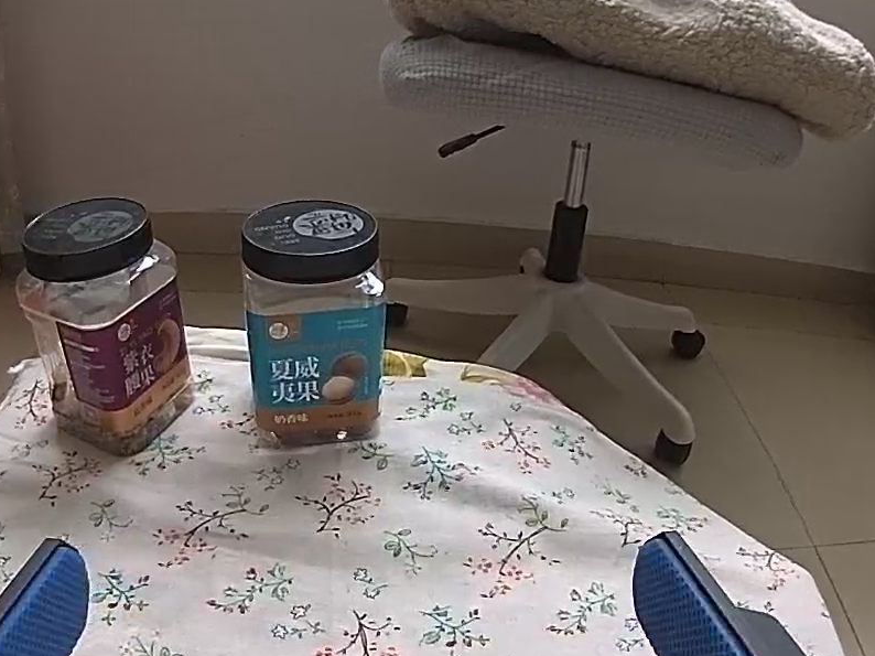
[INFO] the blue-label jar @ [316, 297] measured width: 0.09 m
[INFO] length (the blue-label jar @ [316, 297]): 0.18 m
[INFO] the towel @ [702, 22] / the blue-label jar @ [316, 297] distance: 0.47 m
